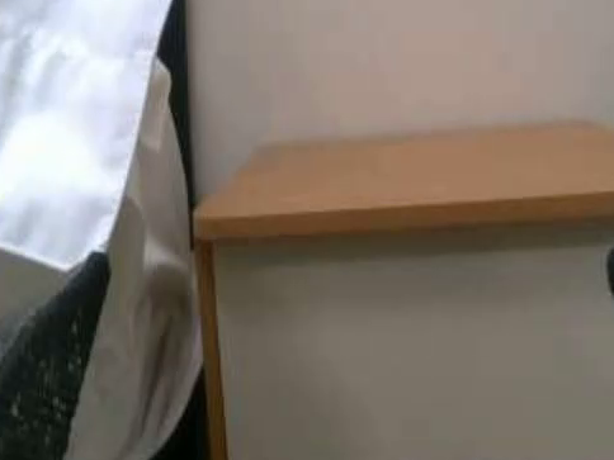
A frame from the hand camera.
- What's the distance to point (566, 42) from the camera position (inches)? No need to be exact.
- 29 inches, roughly.
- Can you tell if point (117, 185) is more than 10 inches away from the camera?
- No.
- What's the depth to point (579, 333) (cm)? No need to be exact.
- 46 centimeters.
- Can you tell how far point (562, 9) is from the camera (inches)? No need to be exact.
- It's 28 inches away.
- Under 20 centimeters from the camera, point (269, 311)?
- No.
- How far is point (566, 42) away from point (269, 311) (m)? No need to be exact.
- I'd say 0.47 meters.
